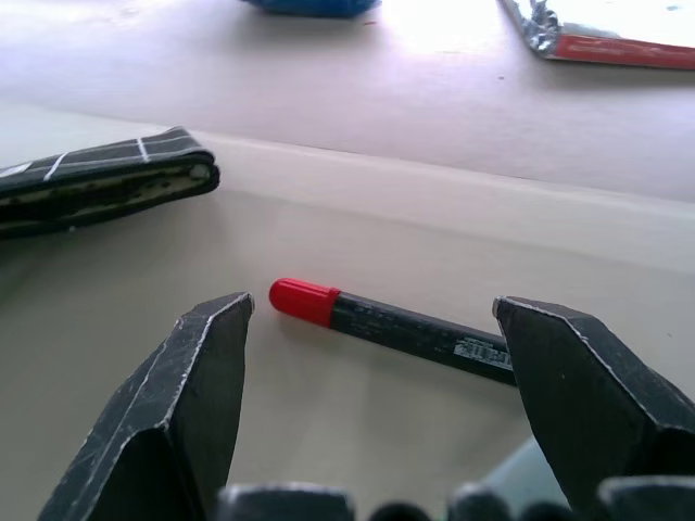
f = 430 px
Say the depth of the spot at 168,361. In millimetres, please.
66 millimetres

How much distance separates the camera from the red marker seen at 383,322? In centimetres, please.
18.8 centimetres

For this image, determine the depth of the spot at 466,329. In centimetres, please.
18.0 centimetres

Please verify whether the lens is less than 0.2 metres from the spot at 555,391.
yes

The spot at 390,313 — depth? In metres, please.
0.188 metres

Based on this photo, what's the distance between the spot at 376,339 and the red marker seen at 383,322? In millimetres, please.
8 millimetres

